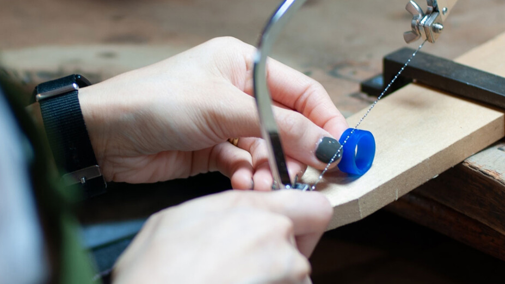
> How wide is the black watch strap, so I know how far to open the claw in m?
0.020 m
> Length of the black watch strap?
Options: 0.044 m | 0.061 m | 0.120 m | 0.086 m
0.061 m
